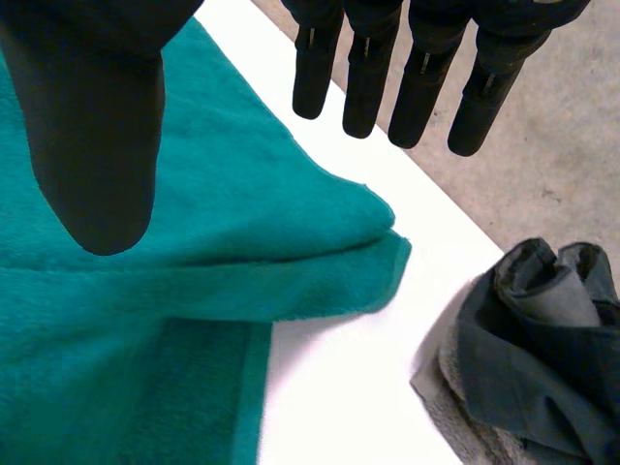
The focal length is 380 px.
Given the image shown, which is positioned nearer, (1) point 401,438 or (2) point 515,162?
(1) point 401,438

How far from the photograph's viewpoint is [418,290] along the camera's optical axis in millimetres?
388

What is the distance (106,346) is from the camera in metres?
0.189

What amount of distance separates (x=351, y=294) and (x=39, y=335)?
207 mm

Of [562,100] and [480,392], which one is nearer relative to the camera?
[480,392]

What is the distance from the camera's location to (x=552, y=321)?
23.5 centimetres

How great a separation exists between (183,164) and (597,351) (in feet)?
0.970

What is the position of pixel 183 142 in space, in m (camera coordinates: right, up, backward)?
(-0.103, 0.072, -0.319)

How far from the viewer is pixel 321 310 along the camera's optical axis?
287mm

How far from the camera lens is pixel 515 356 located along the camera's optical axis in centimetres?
24.1

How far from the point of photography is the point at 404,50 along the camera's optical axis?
1.948 ft

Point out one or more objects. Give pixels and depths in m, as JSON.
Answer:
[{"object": "dark grey garment", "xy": [543, 357], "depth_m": 0.241}]

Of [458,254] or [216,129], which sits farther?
[458,254]

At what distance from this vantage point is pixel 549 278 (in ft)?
0.985

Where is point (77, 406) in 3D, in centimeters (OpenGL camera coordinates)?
(-10.3, -8.0, -17.0)

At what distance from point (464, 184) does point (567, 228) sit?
0.156 meters

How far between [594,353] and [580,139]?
1.378 ft

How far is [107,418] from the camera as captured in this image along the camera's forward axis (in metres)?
0.173
